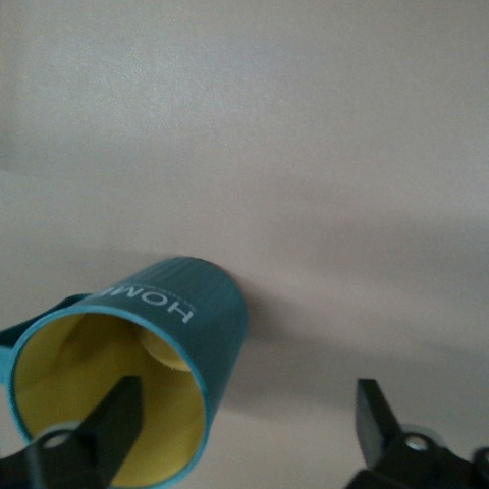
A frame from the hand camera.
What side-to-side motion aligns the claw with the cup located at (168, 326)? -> left 1.2 in
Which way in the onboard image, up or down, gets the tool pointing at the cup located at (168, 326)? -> up
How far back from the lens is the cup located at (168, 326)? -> 5.7 in
